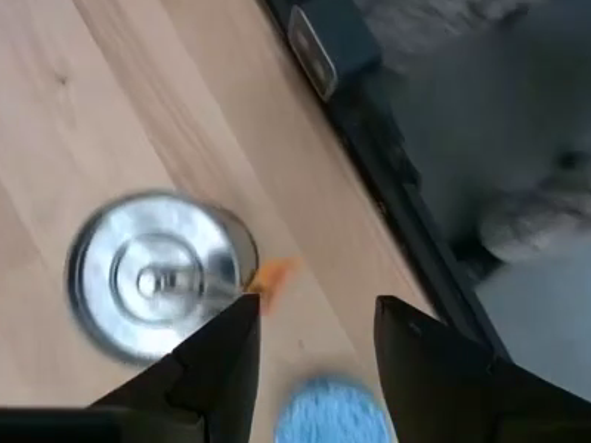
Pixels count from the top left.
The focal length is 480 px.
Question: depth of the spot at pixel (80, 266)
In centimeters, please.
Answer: It's 20.2 centimeters away.

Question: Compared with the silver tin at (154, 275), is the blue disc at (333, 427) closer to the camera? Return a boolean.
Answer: False

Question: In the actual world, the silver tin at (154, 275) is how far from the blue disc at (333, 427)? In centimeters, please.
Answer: Close to 12.3 centimeters.

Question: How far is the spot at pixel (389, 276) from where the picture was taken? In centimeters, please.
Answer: It's roughly 29.3 centimeters from the lens.

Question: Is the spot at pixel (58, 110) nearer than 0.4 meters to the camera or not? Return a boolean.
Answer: True

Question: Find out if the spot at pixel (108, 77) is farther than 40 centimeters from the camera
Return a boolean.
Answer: False

